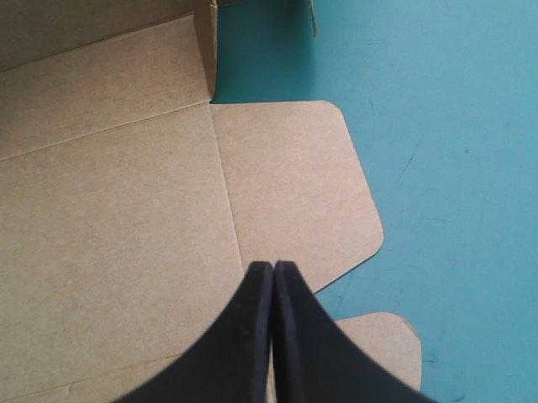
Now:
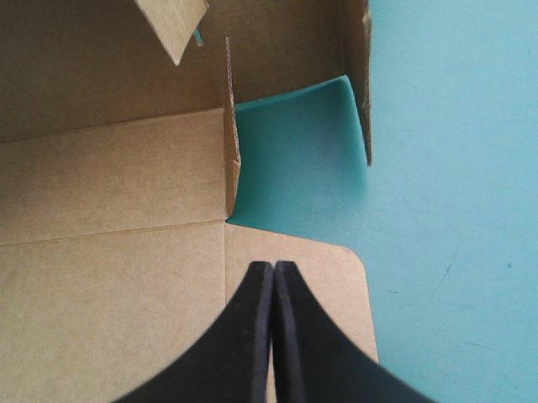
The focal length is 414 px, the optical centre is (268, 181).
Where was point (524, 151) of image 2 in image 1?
[479, 54]
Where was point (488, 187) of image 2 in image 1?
[447, 87]
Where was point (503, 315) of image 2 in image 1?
[461, 193]
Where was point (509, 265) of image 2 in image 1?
[466, 151]
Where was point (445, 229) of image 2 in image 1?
[407, 125]
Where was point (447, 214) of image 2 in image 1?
[409, 112]
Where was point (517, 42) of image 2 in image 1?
out of view
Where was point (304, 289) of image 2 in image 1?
on the gripper
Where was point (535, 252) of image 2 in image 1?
[489, 138]
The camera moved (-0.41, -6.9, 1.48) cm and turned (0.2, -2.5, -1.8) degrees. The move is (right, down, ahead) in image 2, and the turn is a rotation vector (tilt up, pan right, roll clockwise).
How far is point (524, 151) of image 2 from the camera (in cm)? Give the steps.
Same point in image 1: (479, 54)
Lens distortion: small
Corrected for the turn = (479, 54) rotated by (-0.2, 2.5, 1.8) degrees = (506, 60)
Shift in y = 60 - 151 = -91 px
Pixels from centre = 60 - 181 = -121 px
Depth = (focal length · move down - pixels from centre · move ahead) / shift = (414 · (-6.9) - (-121) · 1.48) / (-91) = (-2856.6 - (-179.08)) / (-91) = -2677.52 / (-91) = 29.4 cm
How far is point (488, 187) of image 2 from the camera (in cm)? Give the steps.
Same point in image 1: (447, 87)
Lens distortion: small
Corrected for the turn = (447, 87) rotated by (-0.2, 2.5, 1.8) degrees = (472, 93)
Shift in y = 93 - 187 = -94 px
Pixels from centre = 93 - 181 = -88 px
Depth = (focal length · move down - pixels from centre · move ahead) / shift = (414 · (-6.9) - (-88) · 1.48) / (-94) = (-2856.6 - (-130.24)) / (-94) = -2726.36 / (-94) = 29.0 cm
